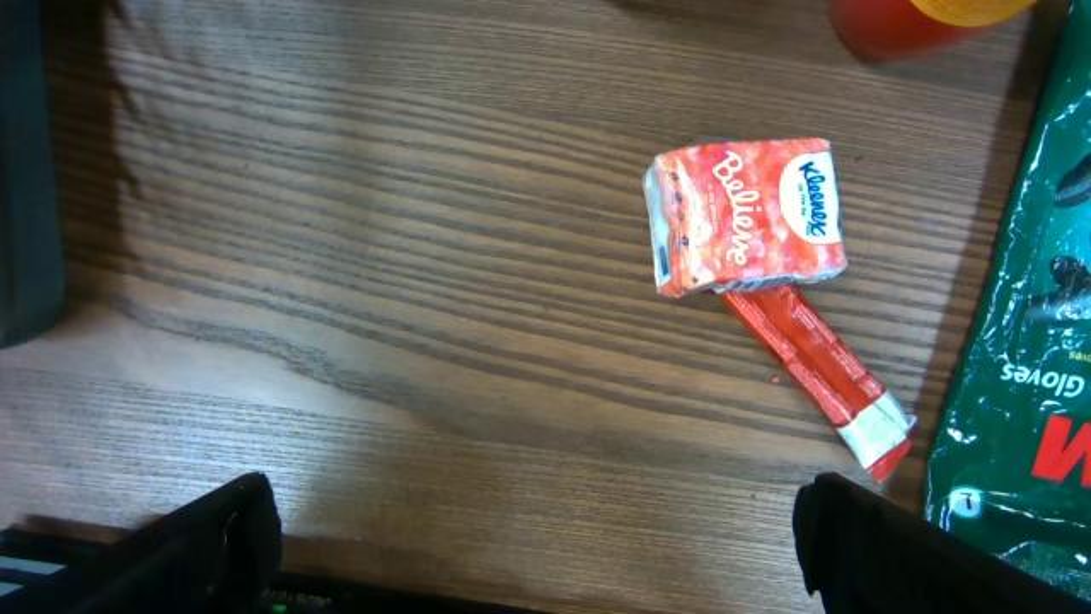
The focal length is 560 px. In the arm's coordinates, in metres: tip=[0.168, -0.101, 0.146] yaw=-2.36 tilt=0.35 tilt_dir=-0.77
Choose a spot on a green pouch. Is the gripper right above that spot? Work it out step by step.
Green pouch: at (1010, 466)
Going straight down, the gripper lands at: (548, 346)
Error right in the image ≈ 0.207 m
Error up in the image ≈ -0.051 m
Image right, in the arm's axes = (cos(yaw), sin(yaw)) = (cos(-2.36), sin(-2.36)) = (-0.710, -0.704)
Image up, in the arm's axes = (-sin(yaw), cos(yaw)) = (0.704, -0.710)
Move = error right × image right + error up × image up = 0.207 × (-0.710, -0.704) + (-0.051) × (0.704, -0.710) = (-0.183, -0.110) m
New position = tip + move = (0.168, -0.101) + (-0.183, -0.110) = (-0.015, -0.211) m
Length of the move = √((-0.183)² + (-0.110)²) = 0.214 m
Lined up (within 0.02 m)? 0.214 ≥ 0.02, so no
